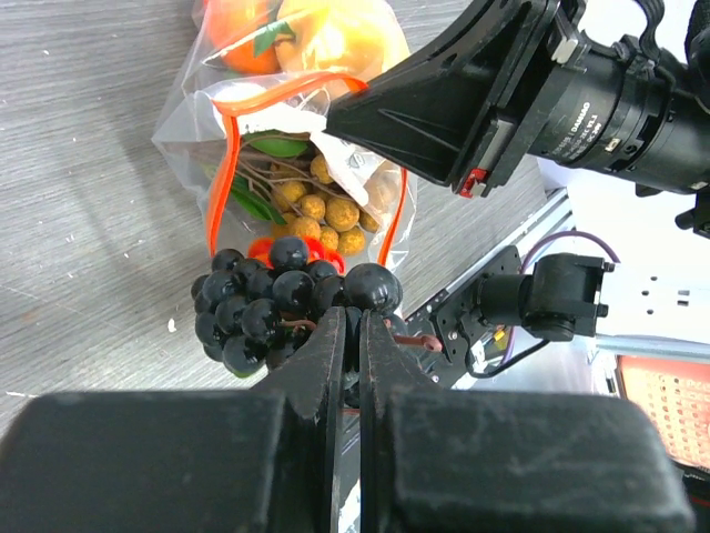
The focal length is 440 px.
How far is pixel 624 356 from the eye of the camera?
0.837 metres

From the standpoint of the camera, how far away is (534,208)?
2.179 feet

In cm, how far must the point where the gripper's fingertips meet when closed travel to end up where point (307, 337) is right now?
2.6

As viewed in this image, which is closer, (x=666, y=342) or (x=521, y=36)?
(x=521, y=36)

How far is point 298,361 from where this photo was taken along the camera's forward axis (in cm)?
9.6

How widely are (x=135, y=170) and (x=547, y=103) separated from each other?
0.257 metres

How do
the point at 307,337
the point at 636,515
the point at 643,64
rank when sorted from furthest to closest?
the point at 643,64 → the point at 307,337 → the point at 636,515

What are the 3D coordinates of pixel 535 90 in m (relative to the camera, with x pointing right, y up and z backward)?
(0.079, 0.078, -0.189)

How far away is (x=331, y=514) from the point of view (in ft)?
0.258

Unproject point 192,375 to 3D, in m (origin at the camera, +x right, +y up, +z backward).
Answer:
(-0.119, -0.079, -0.316)

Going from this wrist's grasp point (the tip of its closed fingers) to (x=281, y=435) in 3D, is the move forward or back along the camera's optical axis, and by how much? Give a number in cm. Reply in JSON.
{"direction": "back", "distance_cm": 11.2}

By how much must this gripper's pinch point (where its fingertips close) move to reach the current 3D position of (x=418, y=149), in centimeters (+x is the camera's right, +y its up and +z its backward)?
(3.7, 8.2, -8.9)

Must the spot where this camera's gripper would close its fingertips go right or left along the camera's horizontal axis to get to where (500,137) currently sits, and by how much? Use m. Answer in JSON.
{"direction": "right", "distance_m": 0.072}

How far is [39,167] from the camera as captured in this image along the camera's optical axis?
0.852ft

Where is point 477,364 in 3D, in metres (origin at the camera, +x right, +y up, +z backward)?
(0.152, -0.121, -0.542)

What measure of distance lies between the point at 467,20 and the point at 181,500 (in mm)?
231

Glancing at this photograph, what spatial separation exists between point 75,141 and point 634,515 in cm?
32.7

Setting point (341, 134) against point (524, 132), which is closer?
point (524, 132)

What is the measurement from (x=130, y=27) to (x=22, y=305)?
196 mm

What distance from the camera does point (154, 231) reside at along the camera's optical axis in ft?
0.991

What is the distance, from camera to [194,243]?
0.320 meters

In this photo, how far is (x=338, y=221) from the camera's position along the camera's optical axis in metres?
0.327

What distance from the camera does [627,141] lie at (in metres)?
0.206

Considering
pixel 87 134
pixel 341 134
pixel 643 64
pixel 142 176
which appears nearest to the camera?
pixel 643 64

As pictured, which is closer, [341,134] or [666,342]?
[341,134]

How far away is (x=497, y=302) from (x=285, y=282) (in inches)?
15.44

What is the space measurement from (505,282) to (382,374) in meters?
0.457
